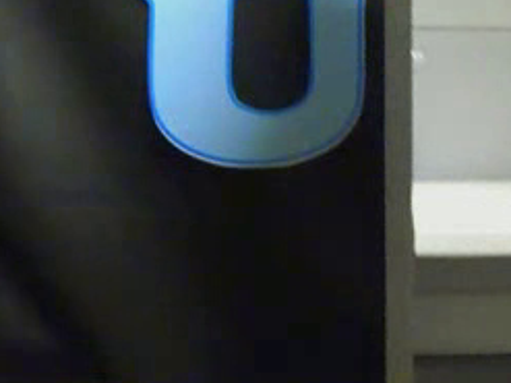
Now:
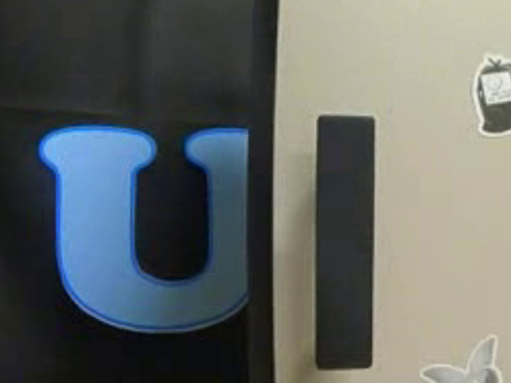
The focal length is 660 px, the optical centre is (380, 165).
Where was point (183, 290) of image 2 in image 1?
[284, 119]
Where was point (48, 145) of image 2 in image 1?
out of view
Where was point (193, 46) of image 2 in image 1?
out of view
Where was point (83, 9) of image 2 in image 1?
out of view
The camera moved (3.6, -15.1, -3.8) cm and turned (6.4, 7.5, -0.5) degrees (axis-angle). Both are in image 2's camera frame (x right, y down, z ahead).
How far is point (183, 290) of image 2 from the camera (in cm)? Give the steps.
Match in image 1: (284, 119)
Lens distortion: too large to triangulate
Estimated depth: about 81.1 cm
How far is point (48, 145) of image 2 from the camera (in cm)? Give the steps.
Match in image 1: out of view, so can't triangulate
Estimated depth: about 79.2 cm
